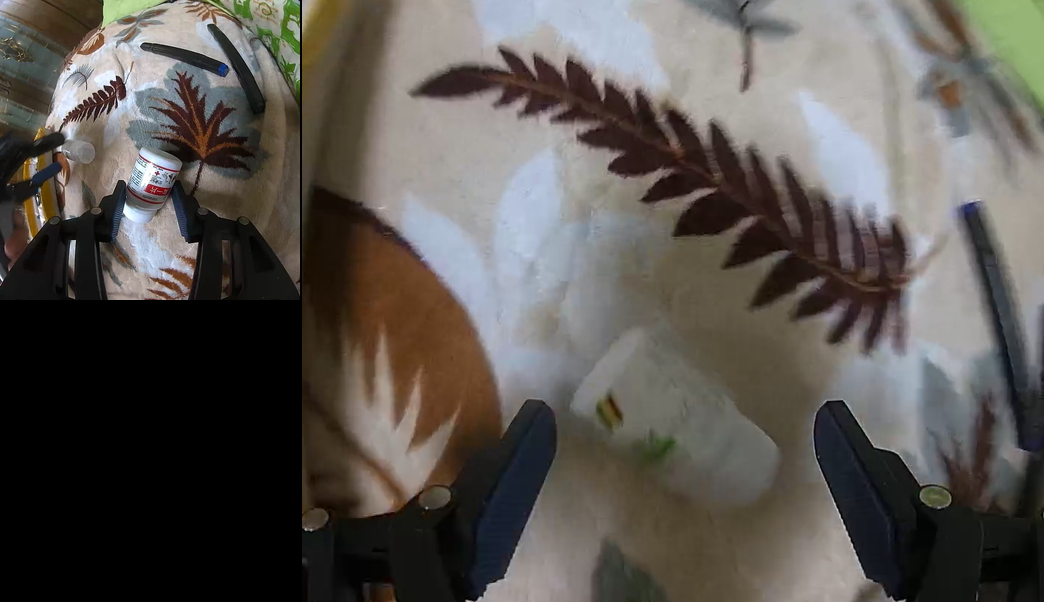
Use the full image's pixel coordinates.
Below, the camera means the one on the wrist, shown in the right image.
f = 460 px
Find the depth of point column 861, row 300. 0.17 m.
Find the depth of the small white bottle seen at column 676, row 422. 0.14 m.
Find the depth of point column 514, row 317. 0.13 m.
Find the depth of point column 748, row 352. 0.16 m.
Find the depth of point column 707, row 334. 0.15 m.
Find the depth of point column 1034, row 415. 0.20 m.
